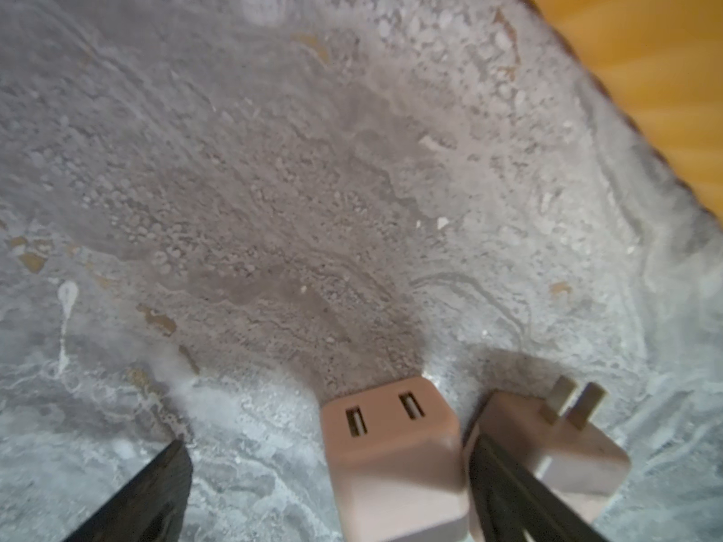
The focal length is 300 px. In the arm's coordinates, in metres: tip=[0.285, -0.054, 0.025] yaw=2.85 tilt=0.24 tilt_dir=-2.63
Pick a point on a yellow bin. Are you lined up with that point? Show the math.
Yellow bin: at (679, 57)
Where the gripper would land: (331, 446)
Error right in the image ~ 0.065 m
Error up in the image ~ 0.096 m
Image right, in the arm's axes = (cos(yaw), sin(yaw)) = (cos(2.85), sin(2.85)) = (-0.958, 0.287)
Image up, in the arm's axes = (-sin(yaw), cos(yaw)) = (-0.287, -0.958)
Move = error right * image right + error up * image up = 0.065 * (-0.958, 0.287) + 0.096 * (-0.287, -0.958) = (-0.090, -0.073) m
Goal = tip + move = (0.285, -0.054) + (-0.090, -0.073) = (0.195, -0.127) m
Length of the move = sqrt((-0.090)**2 + (-0.073)**2) = 0.116 m
Lined up (within 0.02 m)? 0.116 >= 0.02, so no
